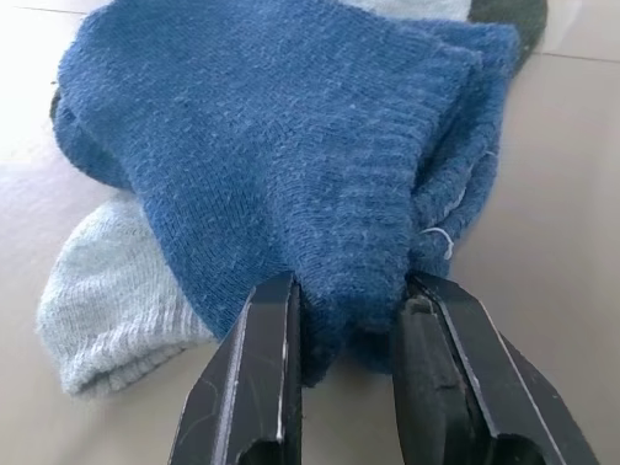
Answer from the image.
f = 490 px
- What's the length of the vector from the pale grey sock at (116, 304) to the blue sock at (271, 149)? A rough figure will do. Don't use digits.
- six centimetres
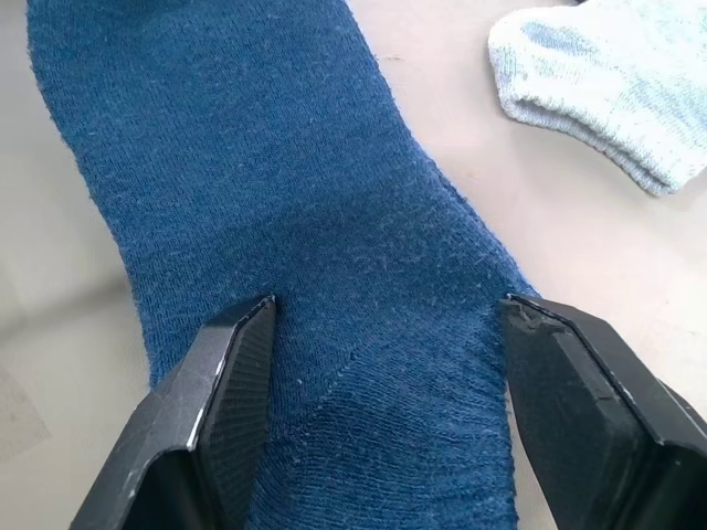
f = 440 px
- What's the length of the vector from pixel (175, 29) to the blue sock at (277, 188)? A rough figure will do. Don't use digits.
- five centimetres
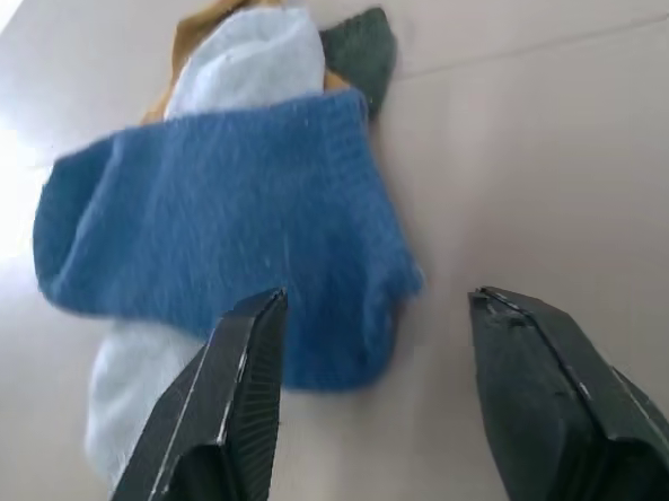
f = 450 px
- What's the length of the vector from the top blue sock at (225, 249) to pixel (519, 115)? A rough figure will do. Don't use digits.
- ten centimetres
